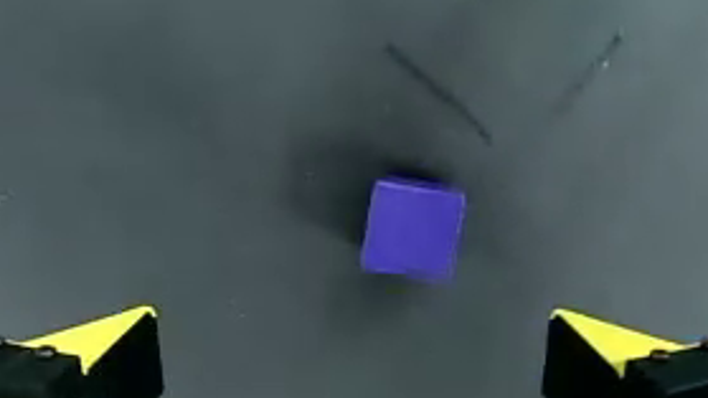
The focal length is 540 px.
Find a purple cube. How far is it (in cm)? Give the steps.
Pixel: (412, 226)
Edges: (405, 275), (420, 183)
Size in the image = sqrt((420 - 405)^2 + (275 - 183)^2) = 93 px
Physical size ≈ 3.1 cm
Distance from the camera = focal length * physical size / size in the image = 540 * 3.1 / 93 = 18.0 cm
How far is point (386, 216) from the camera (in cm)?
17.2
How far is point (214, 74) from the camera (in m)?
0.209
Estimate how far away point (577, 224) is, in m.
0.194
